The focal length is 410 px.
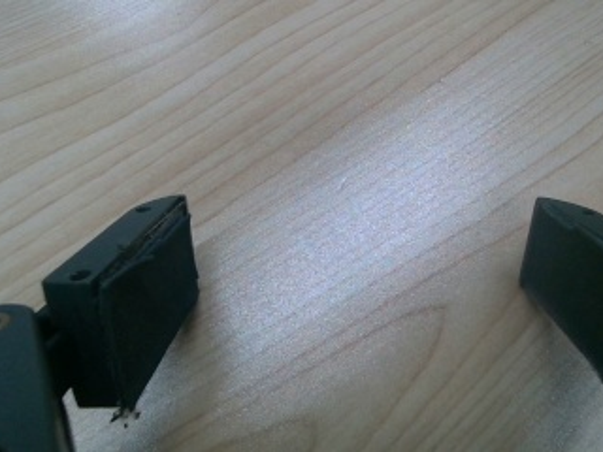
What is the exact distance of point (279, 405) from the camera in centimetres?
9.2

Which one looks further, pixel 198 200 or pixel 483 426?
pixel 198 200

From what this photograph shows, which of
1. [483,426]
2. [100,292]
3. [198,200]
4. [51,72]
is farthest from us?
[51,72]

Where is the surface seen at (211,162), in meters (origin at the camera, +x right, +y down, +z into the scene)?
(-0.025, -0.018, 0.119)

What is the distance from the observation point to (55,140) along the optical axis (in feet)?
0.41

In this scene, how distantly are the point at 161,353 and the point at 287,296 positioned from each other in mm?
32

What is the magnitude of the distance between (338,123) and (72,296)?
8.5 cm

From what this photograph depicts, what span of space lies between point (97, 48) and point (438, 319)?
0.14 meters

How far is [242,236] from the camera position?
0.11 meters

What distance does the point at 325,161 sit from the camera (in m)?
0.12

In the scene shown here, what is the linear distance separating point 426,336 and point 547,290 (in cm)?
2.9

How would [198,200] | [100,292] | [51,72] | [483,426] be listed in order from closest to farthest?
[100,292], [483,426], [198,200], [51,72]

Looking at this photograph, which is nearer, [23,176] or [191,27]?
[23,176]

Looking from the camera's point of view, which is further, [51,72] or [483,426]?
[51,72]

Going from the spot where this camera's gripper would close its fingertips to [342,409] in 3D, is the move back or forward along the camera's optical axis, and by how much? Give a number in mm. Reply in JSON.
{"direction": "back", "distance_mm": 20}

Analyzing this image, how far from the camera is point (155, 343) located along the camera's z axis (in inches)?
3.09

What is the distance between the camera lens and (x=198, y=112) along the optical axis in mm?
127

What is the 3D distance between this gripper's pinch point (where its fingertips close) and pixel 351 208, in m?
0.009

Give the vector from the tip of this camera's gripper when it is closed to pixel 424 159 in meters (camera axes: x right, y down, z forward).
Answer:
(0.017, -0.021, 0.006)

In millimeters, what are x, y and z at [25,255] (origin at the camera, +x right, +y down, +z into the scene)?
(-70, 7, 110)

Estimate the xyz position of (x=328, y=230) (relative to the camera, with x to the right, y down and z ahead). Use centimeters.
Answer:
(0.7, 0.1, 10.9)

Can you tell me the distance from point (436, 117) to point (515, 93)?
1.13 inches

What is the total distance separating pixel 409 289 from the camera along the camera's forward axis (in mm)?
101

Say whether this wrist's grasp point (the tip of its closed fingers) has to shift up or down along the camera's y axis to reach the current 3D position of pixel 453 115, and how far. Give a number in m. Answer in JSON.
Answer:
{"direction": "up", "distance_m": 0.036}

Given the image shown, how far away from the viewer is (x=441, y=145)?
0.12 meters

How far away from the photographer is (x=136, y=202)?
115mm

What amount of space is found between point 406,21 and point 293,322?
0.361 feet
